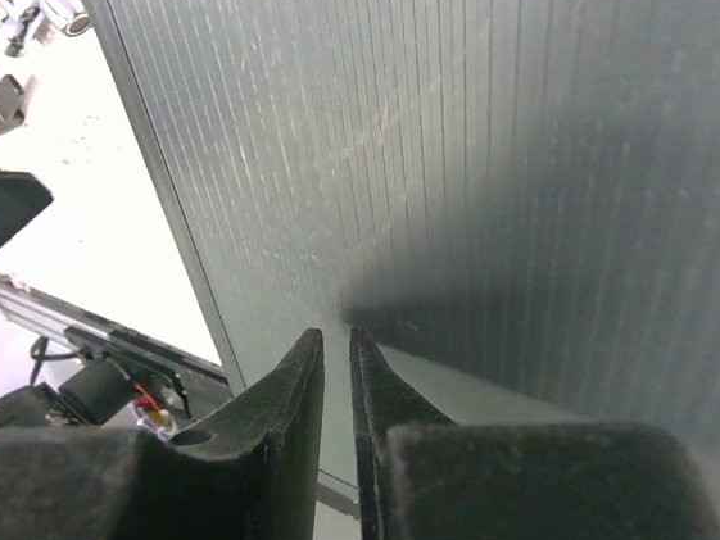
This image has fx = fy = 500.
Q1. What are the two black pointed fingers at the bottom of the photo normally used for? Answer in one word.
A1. Gripping

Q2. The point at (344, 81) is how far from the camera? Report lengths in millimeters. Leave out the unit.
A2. 109

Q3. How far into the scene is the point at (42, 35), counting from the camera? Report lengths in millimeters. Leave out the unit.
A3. 321

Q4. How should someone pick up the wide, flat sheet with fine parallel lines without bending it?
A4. Hold it by opposite edges and lift it evenly, keeping it flat.

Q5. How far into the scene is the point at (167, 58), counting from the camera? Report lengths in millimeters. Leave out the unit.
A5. 134

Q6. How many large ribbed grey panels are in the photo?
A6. There is one large ribbed grey panel.

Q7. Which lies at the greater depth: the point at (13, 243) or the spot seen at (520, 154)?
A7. point at (13, 243)

